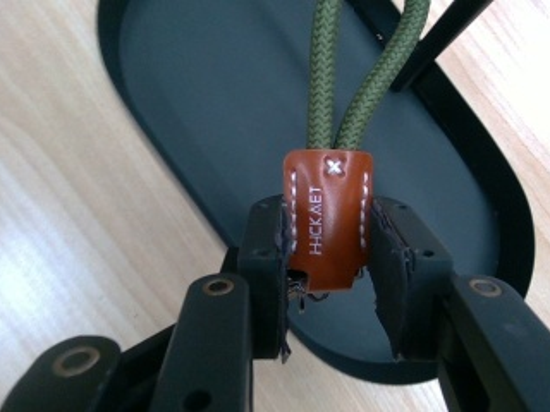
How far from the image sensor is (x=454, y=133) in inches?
8.88

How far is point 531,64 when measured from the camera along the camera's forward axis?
0.770ft

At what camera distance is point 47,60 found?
0.751 feet

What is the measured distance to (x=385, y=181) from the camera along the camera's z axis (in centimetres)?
22.8

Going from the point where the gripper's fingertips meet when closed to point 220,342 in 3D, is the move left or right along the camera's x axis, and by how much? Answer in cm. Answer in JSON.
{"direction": "left", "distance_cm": 2.4}

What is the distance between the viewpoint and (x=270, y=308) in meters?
0.08

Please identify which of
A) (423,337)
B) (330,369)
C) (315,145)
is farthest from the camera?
(330,369)

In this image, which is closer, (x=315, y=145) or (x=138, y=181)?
(x=315, y=145)

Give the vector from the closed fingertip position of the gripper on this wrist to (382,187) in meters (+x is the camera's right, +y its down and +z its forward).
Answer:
(0.051, -0.018, 0.116)

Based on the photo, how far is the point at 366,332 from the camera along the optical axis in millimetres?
222

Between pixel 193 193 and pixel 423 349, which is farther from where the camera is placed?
pixel 193 193

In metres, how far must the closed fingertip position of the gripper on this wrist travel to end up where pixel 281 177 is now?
0.12

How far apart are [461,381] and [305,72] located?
0.662 ft

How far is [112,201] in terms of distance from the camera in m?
0.22

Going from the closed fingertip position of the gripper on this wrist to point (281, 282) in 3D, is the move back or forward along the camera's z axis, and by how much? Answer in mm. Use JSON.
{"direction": "back", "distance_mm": 32}

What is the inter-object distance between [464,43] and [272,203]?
8.27 inches

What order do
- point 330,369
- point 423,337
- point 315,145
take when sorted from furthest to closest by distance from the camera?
1. point 330,369
2. point 315,145
3. point 423,337

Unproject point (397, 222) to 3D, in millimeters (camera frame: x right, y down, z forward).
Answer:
(30, 4, 88)

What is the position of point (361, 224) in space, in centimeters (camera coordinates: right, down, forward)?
(2.4, 0.5, 10.3)

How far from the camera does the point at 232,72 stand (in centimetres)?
23.1

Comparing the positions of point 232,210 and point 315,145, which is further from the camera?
point 232,210

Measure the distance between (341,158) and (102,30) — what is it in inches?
7.80

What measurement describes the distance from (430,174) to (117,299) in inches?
7.96

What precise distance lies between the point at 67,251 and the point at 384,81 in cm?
20.1

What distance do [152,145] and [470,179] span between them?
19.7cm

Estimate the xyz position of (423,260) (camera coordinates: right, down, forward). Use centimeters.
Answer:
(3.0, 1.1, 7.3)

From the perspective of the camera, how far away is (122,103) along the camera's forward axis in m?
0.23
